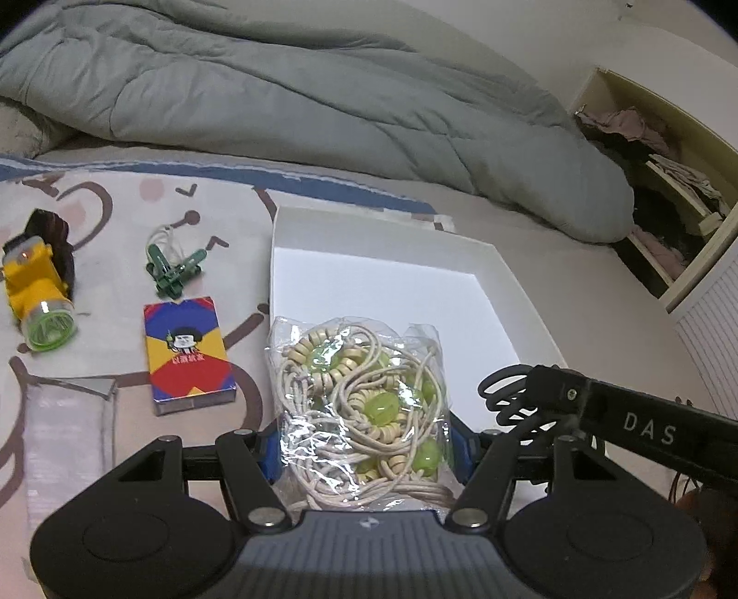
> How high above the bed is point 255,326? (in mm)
Its height is 0 millimeters.
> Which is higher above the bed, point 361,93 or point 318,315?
It's point 361,93.
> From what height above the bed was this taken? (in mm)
The camera is at 221 millimeters.
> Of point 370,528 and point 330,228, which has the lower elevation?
Point 330,228 is lower.
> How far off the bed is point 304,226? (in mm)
It's 31 millimeters up.
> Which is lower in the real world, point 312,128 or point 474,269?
It's point 474,269.
